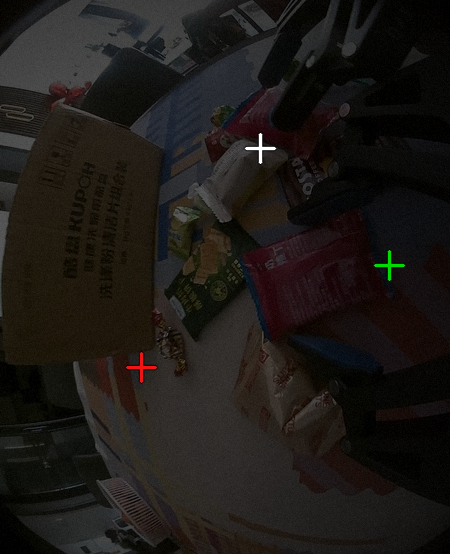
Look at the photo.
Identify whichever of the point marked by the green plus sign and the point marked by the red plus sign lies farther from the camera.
point marked by the red plus sign
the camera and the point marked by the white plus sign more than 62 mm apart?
yes
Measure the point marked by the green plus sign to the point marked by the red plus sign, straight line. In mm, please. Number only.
257
